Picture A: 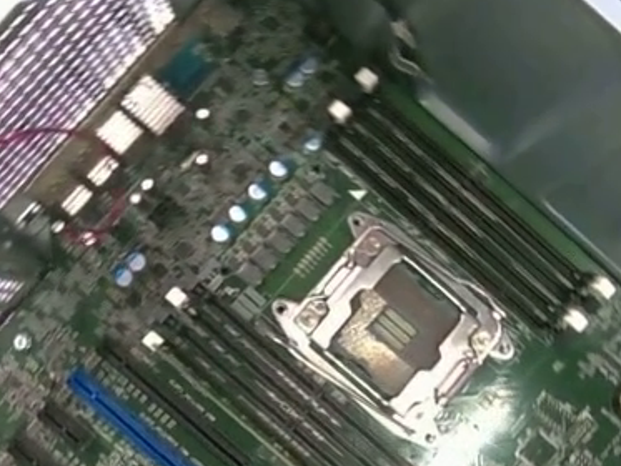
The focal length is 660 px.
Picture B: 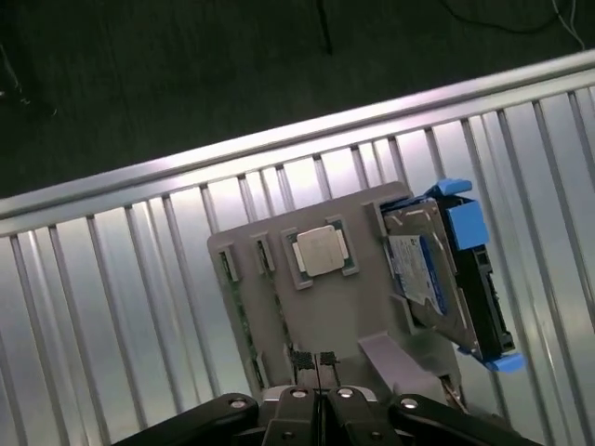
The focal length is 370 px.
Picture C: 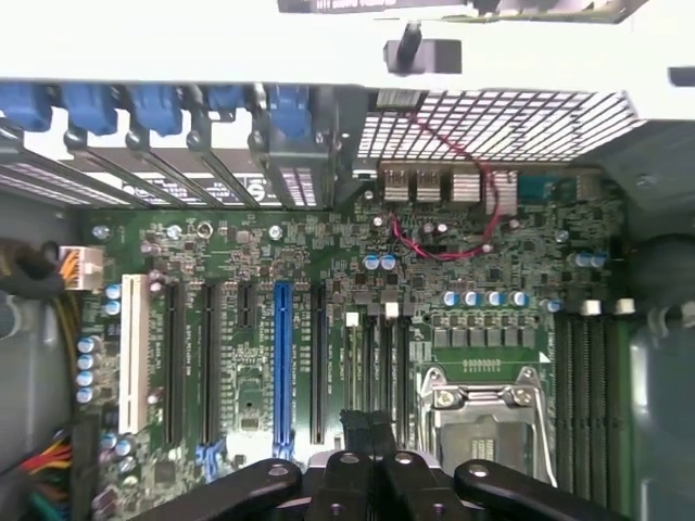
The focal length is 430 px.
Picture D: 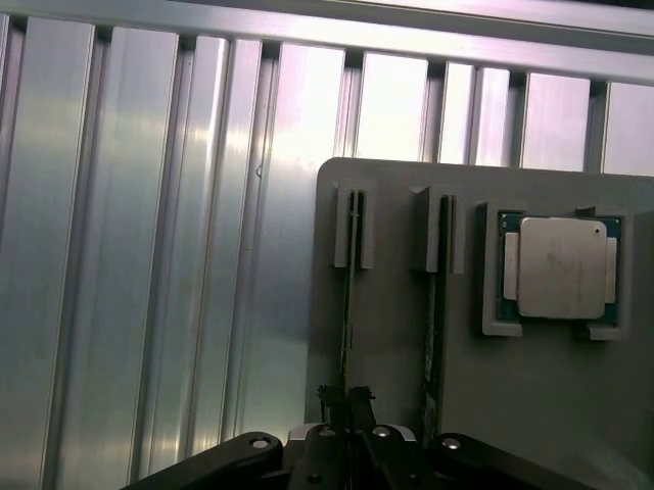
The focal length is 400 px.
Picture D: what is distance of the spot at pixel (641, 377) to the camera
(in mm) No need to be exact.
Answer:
around 183 mm
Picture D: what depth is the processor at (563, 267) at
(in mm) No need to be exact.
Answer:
around 170 mm
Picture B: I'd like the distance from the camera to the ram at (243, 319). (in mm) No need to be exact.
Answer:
around 359 mm
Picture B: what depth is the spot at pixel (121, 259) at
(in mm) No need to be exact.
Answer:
around 368 mm
